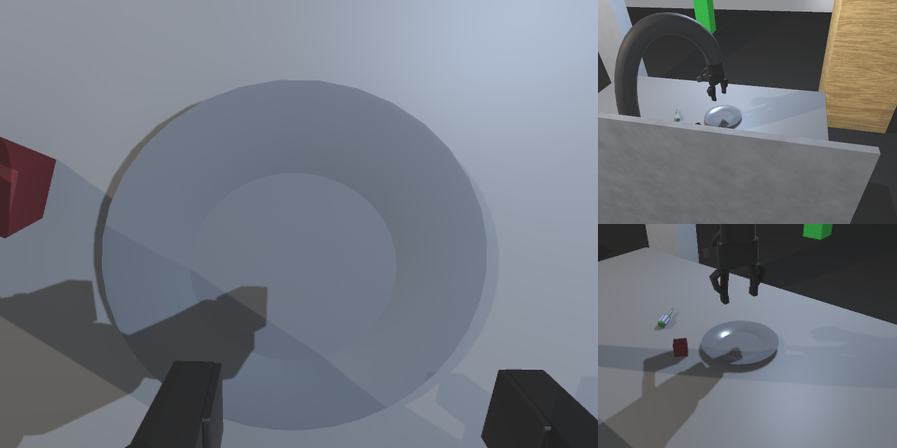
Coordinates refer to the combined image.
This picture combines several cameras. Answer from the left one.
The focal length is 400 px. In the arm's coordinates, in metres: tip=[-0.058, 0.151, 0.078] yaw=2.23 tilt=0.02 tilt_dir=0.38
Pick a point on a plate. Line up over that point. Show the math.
Plate: pixel (296, 252)
Spot straight below the gripper: (317, 239)
Offset right in the image ≈ -0.011 m
Offset up in the image ≈ -0.007 m
Image right, in the arm's axes = (cos(yaw), sin(yaw)) = (cos(2.23), sin(2.23)) = (-0.612, 0.790)
Image up, in the arm's axes = (-sin(yaw), cos(yaw)) = (-0.790, -0.612)
Move = offset right * image right + offset up * image up = -0.011 * (-0.612, 0.790) + (-0.007) * (-0.790, -0.612) = (0.012, -0.004) m
Target = tip + move = (-0.058, 0.151) + (0.012, -0.004) = (-0.046, 0.147) m
Distance to move = sqrt(0.012^2 + (-0.004)^2) = 0.013 m
Lined up to begin with (within 0.02 m)? 0.013 < 0.02, so yes
